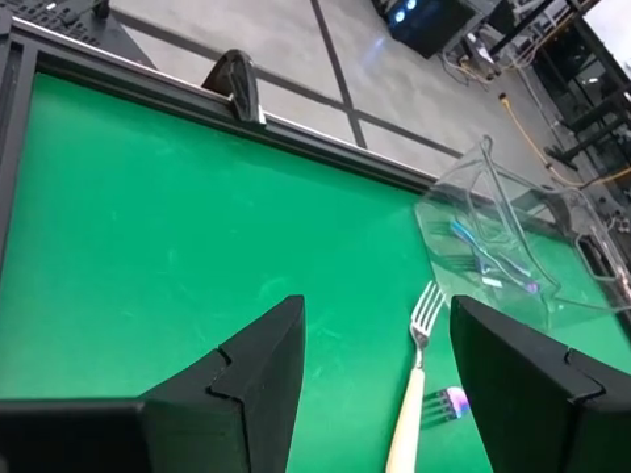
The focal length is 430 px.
Let me check the distance from pixel (606, 78) to pixel (421, 47).
[1] 1.469 m
[2] 2.518 m
[2] 2.518 m
As seen in the photo, which lies farther from the camera: pixel (330, 154) or pixel (258, 111)?
[1] pixel (258, 111)
[2] pixel (330, 154)
[2] pixel (330, 154)
Find which of pixel (625, 72) and pixel (49, 114) lies farther from the camera.
[1] pixel (49, 114)
[2] pixel (625, 72)
[2] pixel (625, 72)
Work out how far pixel (330, 154) is from pixel (258, 111).
[1] 0.089 m
[2] 0.050 m
[1] 0.089 m
What distance is pixel (134, 138) from the camera at?
[1] 0.296 m
[2] 0.564 m
[1] 0.296 m
Looking at this photo, what's the depth of pixel (606, 78)?
[1] 4.337 m
[2] 3.022 m
[3] 8.937 m
[4] 6.226 m
[1] 4.337 m
